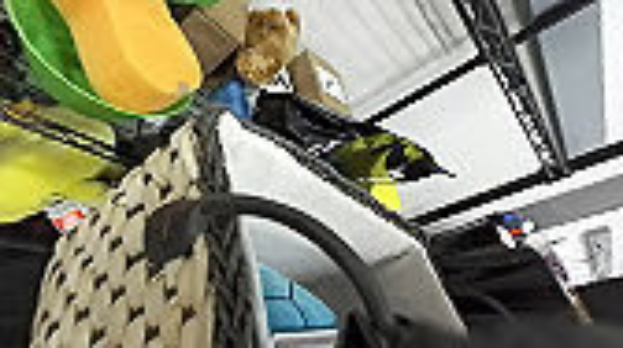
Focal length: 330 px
From where this photo was taken, how far away is the surface at (38, 183), in millimeters? Number only. 574
From where this photo was taken, how far away is the surface at (402, 27), in millimeters? Number only. 764
From where this photo was taken, how far away is the surface at (246, 83), in millimeters? Number only. 584
From where this photo was taken, how far away is the surface at (94, 24), in millimeters? Number only. 344
From where this photo was taken, how far away is the surface at (476, 227), in millimeters? Number only. 1821
From where this photo was taken, how far away is the surface at (309, 35), in millimeters? Number only. 762
Would the surface at (198, 49) be more than 300 mm from the camera in this shot? Yes or no? Yes
